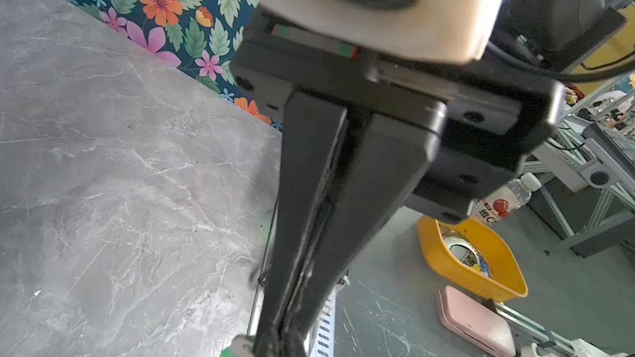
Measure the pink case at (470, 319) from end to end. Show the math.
Physical span ≈ 16.8 cm
Opposite edges: (436, 299), (514, 346)
Span in the image = √((514 − 436)² + (346 − 299)²) = 91 px
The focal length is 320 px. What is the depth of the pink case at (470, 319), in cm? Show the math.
Distance = focal length × physical span / span in the image = 320 × 16.8 / 91 = 59.1 cm
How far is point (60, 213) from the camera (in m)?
0.386
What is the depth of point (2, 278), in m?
0.322
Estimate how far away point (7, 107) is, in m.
0.429
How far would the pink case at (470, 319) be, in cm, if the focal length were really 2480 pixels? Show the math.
Distance = focal length × physical span / span in the image = 2480 × 16.8 / 91 = 457.8 cm
